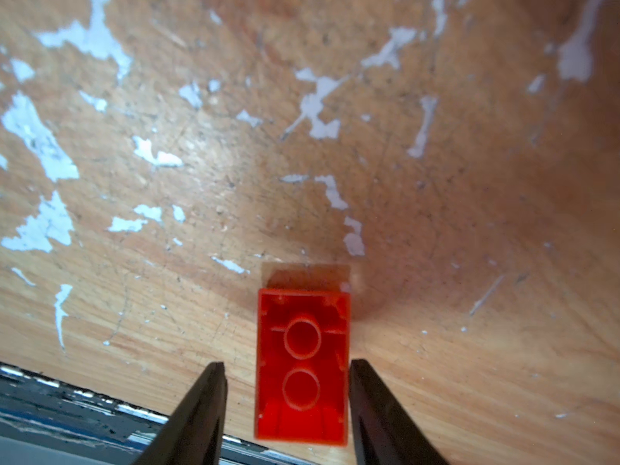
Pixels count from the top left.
the single red brick seen at column 302, row 322 depth value (cm) = 9.1
the spot at column 502, row 209 camera distance (cm) = 8.4
more distant of the spot at column 385, row 193 / the spot at column 164, row 298 = spot at column 164, row 298
more remote of the spot at column 80, row 131 and the spot at column 544, row 443 = spot at column 544, row 443
estimated depth of the spot at column 554, row 272 (cm) = 10.0
the spot at column 74, row 211 distance from viewpoint (cm) = 8.2
Euclidean the spot at column 164, row 298–the single red brick seen at column 302, row 322 (cm) = 6.1
